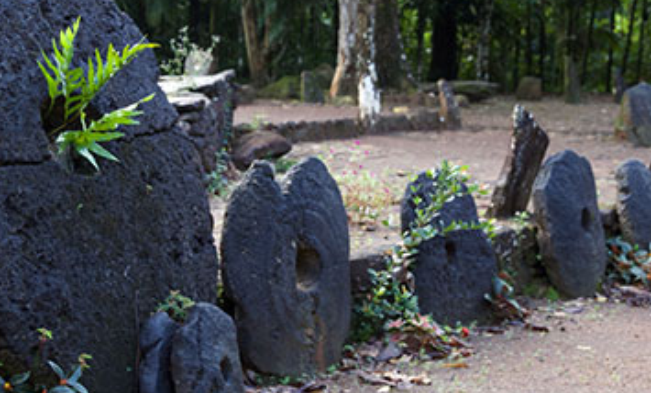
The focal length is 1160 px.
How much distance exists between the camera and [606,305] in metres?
6.94

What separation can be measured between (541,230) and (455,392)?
6.46 feet

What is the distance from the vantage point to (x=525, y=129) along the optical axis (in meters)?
7.12

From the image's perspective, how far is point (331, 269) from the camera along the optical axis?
536cm

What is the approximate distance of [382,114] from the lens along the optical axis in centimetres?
1367

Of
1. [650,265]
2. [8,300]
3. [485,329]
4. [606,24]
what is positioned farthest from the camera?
[606,24]

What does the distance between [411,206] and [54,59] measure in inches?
93.9

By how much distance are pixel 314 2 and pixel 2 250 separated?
1587 centimetres

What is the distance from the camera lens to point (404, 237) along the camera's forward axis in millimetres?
5979

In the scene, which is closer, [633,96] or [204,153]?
[204,153]

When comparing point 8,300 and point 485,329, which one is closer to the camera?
point 8,300

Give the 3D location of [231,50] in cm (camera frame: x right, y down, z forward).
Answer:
(-188, -292, 2305)

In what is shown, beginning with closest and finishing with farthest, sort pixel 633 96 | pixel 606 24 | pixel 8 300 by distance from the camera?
pixel 8 300 < pixel 633 96 < pixel 606 24

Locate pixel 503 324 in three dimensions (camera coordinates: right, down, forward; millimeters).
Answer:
(950, 684, 6304)

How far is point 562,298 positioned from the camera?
22.8 feet

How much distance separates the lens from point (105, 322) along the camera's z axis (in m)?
4.33

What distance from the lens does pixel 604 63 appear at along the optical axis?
22743 millimetres

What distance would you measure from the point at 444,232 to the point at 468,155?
5588 mm

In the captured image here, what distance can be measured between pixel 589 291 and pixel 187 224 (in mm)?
3176

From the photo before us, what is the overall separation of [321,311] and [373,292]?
1.80 ft

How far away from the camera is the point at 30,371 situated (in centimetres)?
409

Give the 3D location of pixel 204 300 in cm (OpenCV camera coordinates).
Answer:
(-50, 43, 479)

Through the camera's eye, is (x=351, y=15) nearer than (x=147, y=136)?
No
